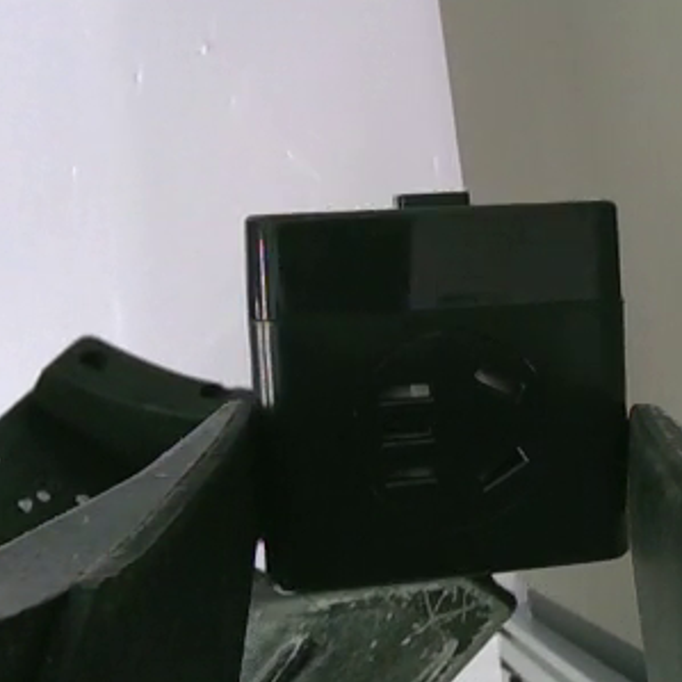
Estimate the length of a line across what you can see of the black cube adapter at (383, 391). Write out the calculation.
Real size ≈ 5.6 cm
Endpoints: (254, 398), (623, 380)
Apparent size = √((623 − 254)² + (398 − 380)²) = 369 px
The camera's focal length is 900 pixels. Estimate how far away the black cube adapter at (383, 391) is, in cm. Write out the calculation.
Distance = focal length × real size / apparent size = 900 × 5.6 / 369 = 13.7 cm
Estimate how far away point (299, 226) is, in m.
0.132
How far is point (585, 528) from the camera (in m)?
0.141
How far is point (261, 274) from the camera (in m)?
0.132
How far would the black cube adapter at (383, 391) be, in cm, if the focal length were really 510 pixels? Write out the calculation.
Distance = focal length × real size / apparent size = 510 × 5.6 / 369 = 7.7 cm
